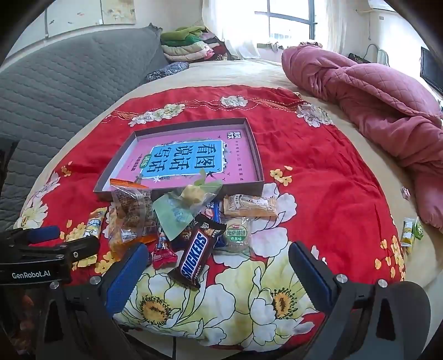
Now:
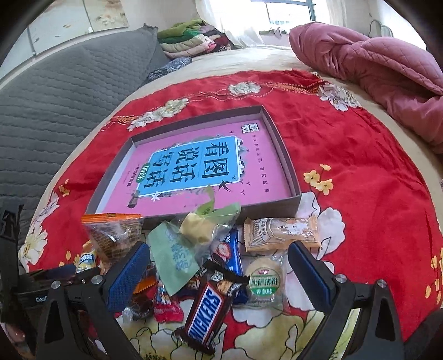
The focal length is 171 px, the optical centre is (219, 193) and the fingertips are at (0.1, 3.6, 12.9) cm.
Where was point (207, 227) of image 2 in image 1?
[200, 194]
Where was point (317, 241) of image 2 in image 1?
[274, 211]
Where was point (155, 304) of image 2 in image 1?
[155, 252]
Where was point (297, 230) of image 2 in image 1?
[260, 203]
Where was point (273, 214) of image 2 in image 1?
[244, 192]
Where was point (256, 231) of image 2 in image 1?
[231, 202]
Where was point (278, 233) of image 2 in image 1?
[246, 203]
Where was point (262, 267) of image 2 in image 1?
[235, 223]
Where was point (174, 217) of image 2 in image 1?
[175, 189]
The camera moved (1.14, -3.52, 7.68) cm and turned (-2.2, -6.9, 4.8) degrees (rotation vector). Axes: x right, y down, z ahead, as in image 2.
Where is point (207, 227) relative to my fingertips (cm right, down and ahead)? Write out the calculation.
In image 1: (200, 194)
Lens distortion: small
With the camera's turn undone = (200, 194) rotated by (2.2, 6.9, -4.8) degrees = (221, 188)
Shift in y = 188 - 227 = -39 px
Pixels from centre = 188 - 193 = -5 px
Depth = (focal length * move down - pixels from centre * move ahead) / shift = (171 * (-3.52) - (-5) * 7.68) / (-39) = (-601.92 - (-38.4)) / (-39) = -563.52 / (-39) = 14.4 cm
Right of the camera = (x - centre x) * depth / focal length = (207 - 219) * 14.4 / 171 = -1.0 cm
Down from the camera = (y - centre y) * depth / focal length = (227 - 193) * 14.4 / 171 = 2.9 cm
Offset = (right, down, depth) - fingertips = (-1.0, 2.9, 14.4) - (0.1, 3.6, 12.9) = (-1.1, -0.7, 1.5) cm
Between the fingers? no
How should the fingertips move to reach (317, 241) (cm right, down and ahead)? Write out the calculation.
In image 1: (274, 211)
Lens distortion: too large to triangulate
Depth by eye ≈ 13.3 cm
Right of the camera ≈ 8.9 cm
Down from the camera ≈ 4.3 cm
Offset = (right, down, depth) - fingertips = (8.9, 4.3, 13.3) - (0.1, 3.6, 12.9) = (8.8, 0.7, 0.4) cm
Between the fingers? no
